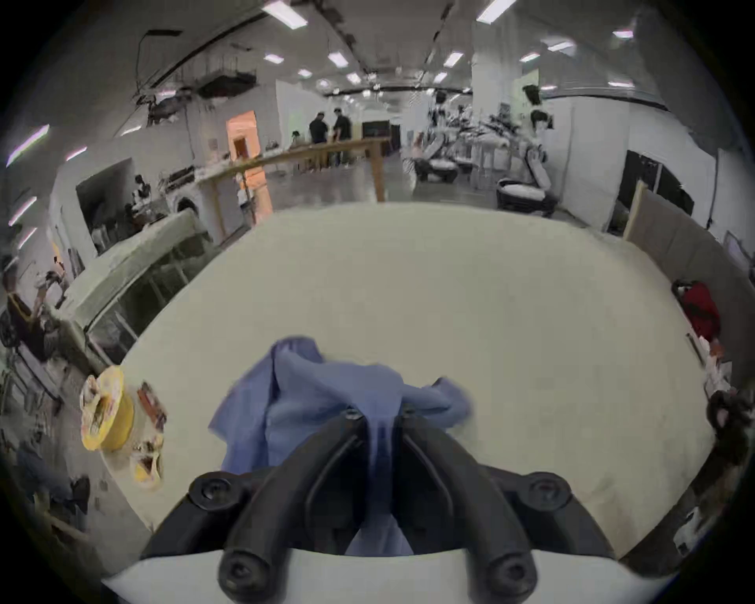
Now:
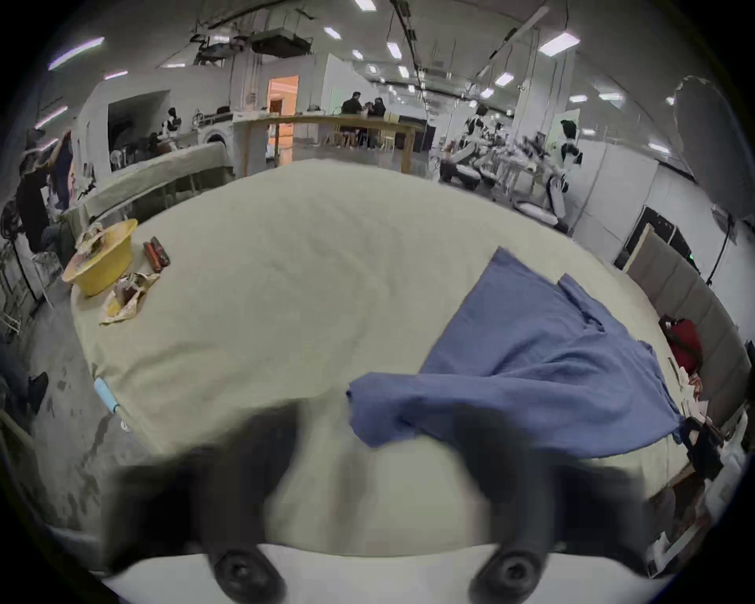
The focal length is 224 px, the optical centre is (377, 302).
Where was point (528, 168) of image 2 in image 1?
[501, 145]
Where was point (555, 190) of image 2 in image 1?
[534, 162]
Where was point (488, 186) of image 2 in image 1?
[466, 172]
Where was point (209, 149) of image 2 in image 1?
[180, 220]
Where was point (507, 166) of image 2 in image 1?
[479, 147]
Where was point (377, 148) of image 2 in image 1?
[348, 165]
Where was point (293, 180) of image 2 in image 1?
[260, 255]
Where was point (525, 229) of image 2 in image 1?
[517, 237]
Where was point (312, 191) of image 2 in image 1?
[280, 271]
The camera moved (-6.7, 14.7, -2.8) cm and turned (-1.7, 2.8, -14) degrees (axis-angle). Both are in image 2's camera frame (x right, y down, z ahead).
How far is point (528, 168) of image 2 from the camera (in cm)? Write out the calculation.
In image 1: (501, 145)
Lens distortion: too large to triangulate
Depth ≈ 265.9 cm
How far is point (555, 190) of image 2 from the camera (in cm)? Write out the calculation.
In image 1: (534, 162)
Lens distortion: too large to triangulate
Depth ≈ 175.9 cm
